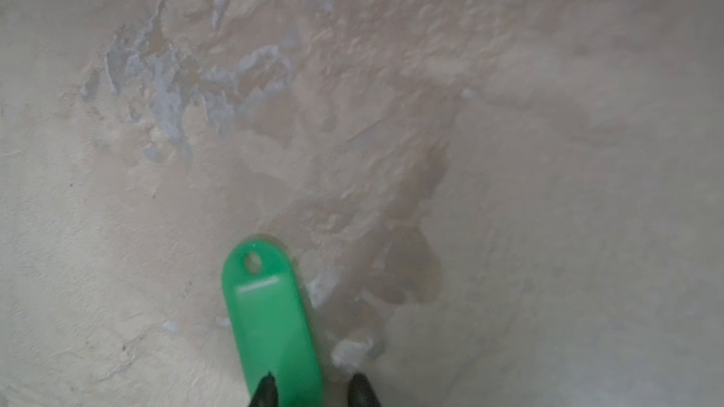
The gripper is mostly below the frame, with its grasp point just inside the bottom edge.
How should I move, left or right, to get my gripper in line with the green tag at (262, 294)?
left
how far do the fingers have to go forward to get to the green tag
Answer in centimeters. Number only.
1.5
